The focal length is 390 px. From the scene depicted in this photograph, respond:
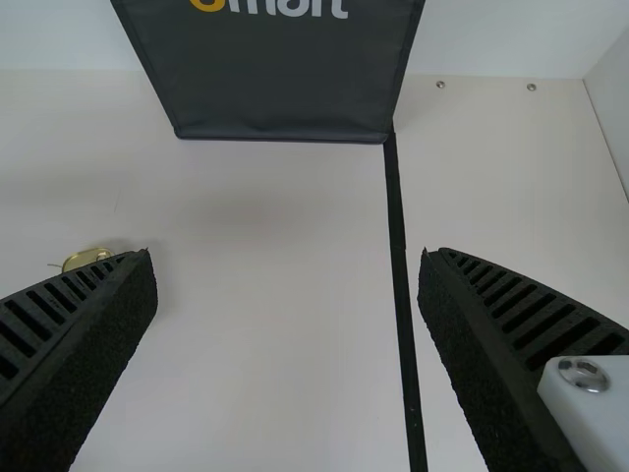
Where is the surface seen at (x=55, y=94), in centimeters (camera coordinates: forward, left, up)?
(56.0, 38.1, 20.6)

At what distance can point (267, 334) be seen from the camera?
1.398ft

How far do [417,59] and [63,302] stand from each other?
60.6cm

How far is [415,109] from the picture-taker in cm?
56.9

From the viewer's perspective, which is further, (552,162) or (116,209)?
(552,162)

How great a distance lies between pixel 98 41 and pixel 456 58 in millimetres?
522

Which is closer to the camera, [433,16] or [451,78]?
[433,16]

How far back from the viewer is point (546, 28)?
53.3 centimetres

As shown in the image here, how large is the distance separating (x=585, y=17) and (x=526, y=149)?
0.190 meters

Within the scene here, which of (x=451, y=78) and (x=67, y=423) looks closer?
(x=67, y=423)

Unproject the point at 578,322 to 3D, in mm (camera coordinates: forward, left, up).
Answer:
(76, -52, -17)

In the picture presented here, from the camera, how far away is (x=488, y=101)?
1.907 feet

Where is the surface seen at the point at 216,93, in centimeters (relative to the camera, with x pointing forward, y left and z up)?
(46.6, 11.9, 17.1)

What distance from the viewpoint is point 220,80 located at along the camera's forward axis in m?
0.446

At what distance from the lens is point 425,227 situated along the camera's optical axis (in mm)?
487

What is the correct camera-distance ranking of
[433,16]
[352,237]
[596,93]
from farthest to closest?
1. [596,93]
2. [433,16]
3. [352,237]

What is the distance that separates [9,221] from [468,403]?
0.572 meters

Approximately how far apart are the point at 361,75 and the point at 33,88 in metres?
0.486

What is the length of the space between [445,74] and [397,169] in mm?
205

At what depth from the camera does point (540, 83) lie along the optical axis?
0.602m

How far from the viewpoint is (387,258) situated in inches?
18.46

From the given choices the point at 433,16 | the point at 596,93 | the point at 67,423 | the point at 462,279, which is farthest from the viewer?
the point at 596,93

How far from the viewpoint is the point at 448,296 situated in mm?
93
